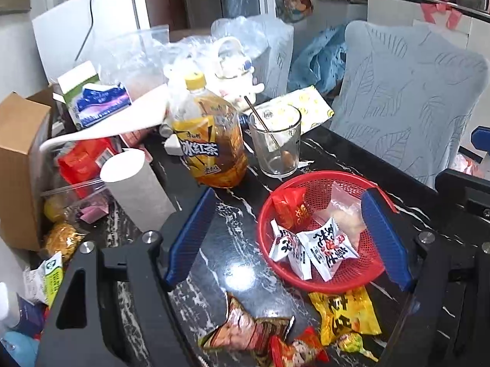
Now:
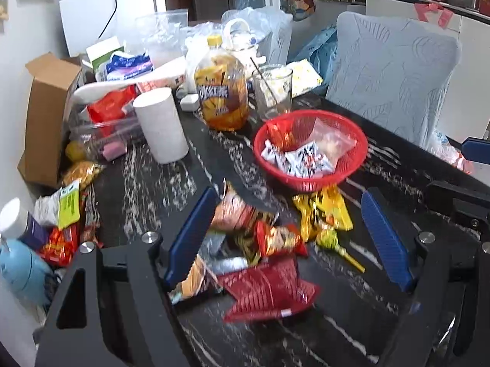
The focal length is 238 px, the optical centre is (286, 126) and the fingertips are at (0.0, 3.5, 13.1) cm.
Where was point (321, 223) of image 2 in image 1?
[345, 330]
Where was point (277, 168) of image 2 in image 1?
[291, 271]
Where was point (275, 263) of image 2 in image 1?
out of view
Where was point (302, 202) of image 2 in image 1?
[321, 301]
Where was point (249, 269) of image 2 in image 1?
out of view
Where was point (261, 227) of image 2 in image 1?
[277, 345]
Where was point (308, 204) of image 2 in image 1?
[329, 307]
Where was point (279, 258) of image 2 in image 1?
out of view
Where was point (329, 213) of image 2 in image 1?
[355, 319]
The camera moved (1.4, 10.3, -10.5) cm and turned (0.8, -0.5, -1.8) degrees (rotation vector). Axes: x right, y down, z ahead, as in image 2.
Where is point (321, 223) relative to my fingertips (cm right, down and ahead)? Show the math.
Same point in image 1: (345, 330)
Lens distortion: too large to triangulate
Depth: about 28.6 cm
Right of the camera: about 4.5 cm
Down from the camera: about 12.4 cm
From the fingertips = (right, down, depth) - fingertips = (4.5, 12.4, 28.6) - (0.0, 3.5, 13.1) = (4.5, 8.9, 15.5) cm
If I closed now, would that point be between the fingertips? no
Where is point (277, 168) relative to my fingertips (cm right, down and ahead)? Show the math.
Same point in image 1: (291, 271)
Lens distortion: too large to triangulate
Depth: about 33.9 cm
Right of the camera = (x - centre x) * depth / focal length = (277 - 286) * 33.9 / 238 = -1.3 cm
Down from the camera = (y - centre y) * depth / focal length = (168 - 126) * 33.9 / 238 = 6.0 cm
From the fingertips = (right, down, depth) - fingertips = (-1.3, 6.0, 33.9) - (0.0, 3.5, 13.1) = (-1.3, 2.5, 20.8) cm
If I closed now, would that point be between the fingertips? no
